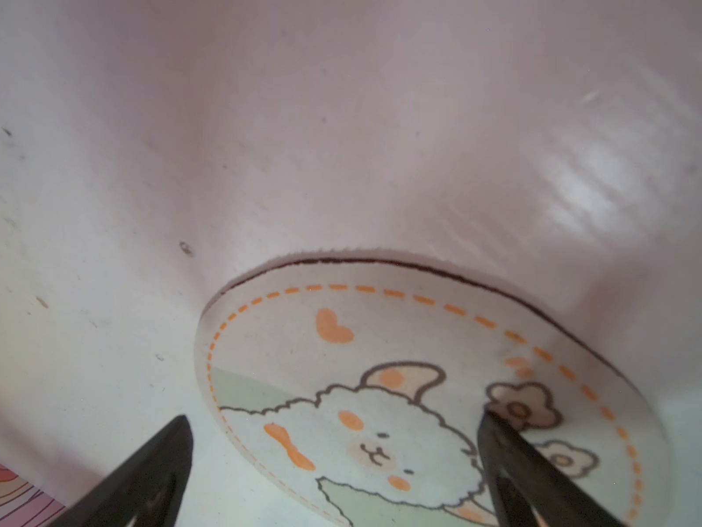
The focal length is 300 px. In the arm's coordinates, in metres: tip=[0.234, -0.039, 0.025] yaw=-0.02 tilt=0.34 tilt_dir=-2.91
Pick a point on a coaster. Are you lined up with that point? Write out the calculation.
Coaster: pixel (356, 359)
Where the gripper would land: (357, 388)
Error right in the picture ≈ 0.000 m
Error up in the picture ≈ 0.014 m
Picture right, in the arm's axes = (cos(yaw), sin(yaw)) = (cos(-0.02), sin(-0.02)) = (1.000, -0.020)
Picture up, in the arm's axes = (-sin(yaw), cos(yaw)) = (0.020, 1.000)
Move = error right × picture right + error up × picture up = 0.000 × (1.000, -0.020) + 0.014 × (0.020, 1.000) = (0.000, 0.014) m
Target = tip + move = (0.234, -0.039) + (0.000, 0.014) = (0.234, -0.025) m
Distance to move = √(0.000² + 0.014²) = 0.014 m
Lined up (within 0.02 m)? 0.014 < 0.02, so yes
